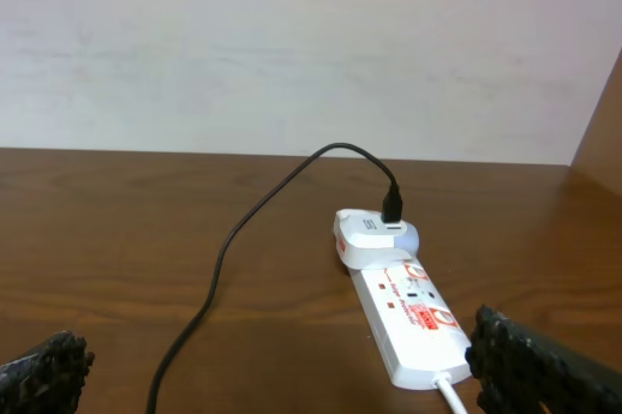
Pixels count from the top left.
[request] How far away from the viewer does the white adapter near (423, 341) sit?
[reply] About 27.7 cm.
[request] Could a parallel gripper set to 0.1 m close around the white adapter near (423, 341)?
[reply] Yes.
